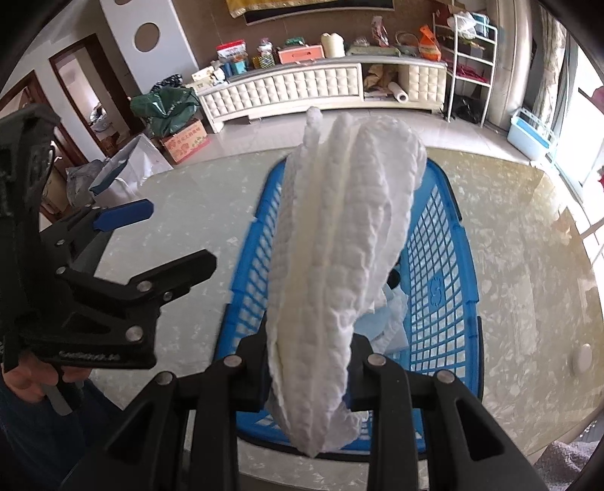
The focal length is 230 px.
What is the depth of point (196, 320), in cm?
30.0
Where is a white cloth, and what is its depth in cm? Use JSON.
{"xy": [347, 191], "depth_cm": 7.4}
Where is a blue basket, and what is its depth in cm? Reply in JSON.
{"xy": [441, 324], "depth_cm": 16.5}
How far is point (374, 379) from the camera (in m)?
0.07
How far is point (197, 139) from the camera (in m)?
1.38
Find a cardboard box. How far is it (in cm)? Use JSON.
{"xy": [191, 138], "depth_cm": 134.0}
